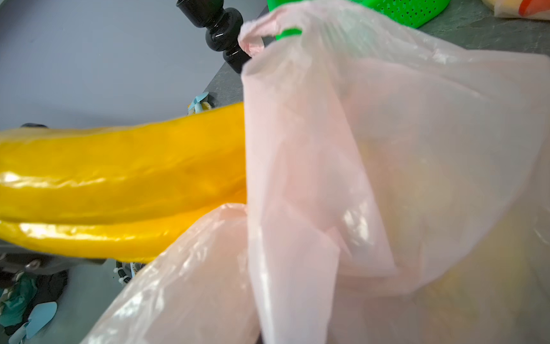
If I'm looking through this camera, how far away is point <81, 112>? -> Estimated at 56.3 centimeters.
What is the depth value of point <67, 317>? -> That's 55.7 centimeters.
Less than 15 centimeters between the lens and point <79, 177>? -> Yep.
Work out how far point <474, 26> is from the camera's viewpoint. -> Maybe 24.2 centimeters.
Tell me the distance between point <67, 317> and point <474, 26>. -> Around 94.6 centimeters, point to point.
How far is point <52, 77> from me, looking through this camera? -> Estimated at 51.2 centimeters.
